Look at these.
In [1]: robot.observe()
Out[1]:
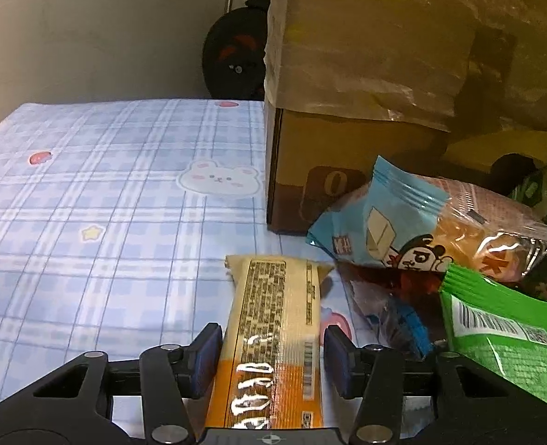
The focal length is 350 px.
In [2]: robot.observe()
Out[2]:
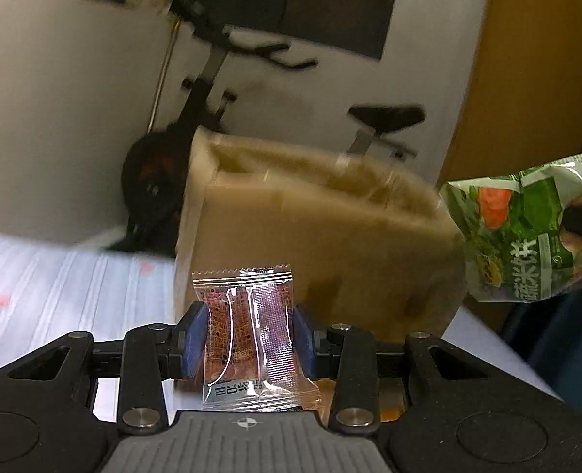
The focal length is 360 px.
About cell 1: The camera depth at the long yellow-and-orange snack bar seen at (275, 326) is 13 cm.
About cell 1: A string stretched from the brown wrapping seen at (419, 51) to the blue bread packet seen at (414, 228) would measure 9 cm.
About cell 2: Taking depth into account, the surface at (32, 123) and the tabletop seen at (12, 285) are 82 cm apart.
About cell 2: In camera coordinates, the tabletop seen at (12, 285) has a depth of 36 cm.
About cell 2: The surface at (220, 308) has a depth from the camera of 14 cm.
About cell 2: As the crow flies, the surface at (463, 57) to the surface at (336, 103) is 52 cm.
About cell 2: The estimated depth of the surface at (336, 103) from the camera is 129 cm.
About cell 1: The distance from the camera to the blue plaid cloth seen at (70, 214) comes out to 21 cm.
